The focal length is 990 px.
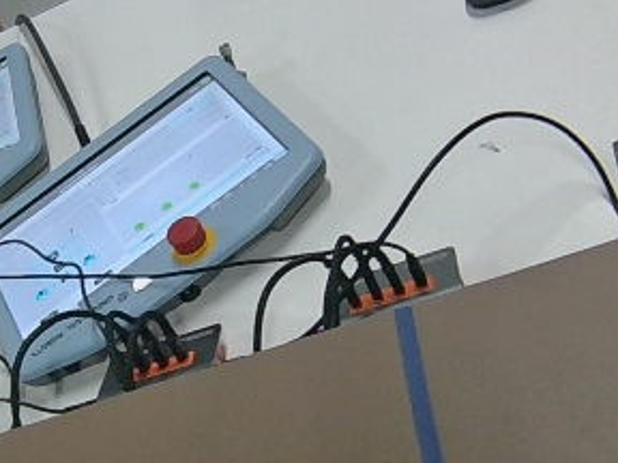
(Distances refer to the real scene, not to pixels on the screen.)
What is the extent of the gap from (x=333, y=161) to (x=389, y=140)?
0.153 ft

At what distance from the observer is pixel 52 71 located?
1023 mm

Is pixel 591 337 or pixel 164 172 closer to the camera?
pixel 591 337

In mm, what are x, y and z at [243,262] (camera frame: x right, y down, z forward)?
(-48, 23, 731)

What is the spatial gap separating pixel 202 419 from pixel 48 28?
0.720 m

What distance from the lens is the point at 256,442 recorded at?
1.728ft

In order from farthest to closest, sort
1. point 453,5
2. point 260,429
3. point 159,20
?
point 159,20, point 453,5, point 260,429

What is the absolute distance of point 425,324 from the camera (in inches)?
21.17

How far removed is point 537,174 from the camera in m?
0.720

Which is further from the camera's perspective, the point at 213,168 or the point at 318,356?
the point at 213,168

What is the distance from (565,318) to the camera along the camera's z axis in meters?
0.510

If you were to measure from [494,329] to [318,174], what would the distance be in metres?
0.284

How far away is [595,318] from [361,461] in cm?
13.4

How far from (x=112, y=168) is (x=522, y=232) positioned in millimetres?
363

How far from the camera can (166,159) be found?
0.843 meters

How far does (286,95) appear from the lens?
0.888m

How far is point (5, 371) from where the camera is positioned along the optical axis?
2.577ft

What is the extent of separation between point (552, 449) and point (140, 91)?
63.2 cm

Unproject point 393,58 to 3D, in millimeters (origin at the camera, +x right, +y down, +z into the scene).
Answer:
(70, -145, 864)

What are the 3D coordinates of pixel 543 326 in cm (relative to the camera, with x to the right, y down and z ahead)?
(11.7, 4.8, 51.2)

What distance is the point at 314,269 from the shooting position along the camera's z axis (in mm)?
736

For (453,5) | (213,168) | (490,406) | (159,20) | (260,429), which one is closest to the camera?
(490,406)
